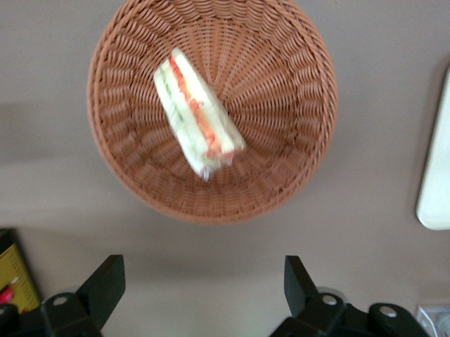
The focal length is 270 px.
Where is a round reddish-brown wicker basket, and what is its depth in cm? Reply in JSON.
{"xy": [296, 84], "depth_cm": 34.4}
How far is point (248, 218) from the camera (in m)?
0.371
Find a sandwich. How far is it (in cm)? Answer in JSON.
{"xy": [197, 123], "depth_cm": 27.9}
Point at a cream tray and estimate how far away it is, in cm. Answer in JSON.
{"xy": [436, 183], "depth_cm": 41.0}
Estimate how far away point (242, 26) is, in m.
0.328
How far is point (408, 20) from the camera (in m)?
0.330
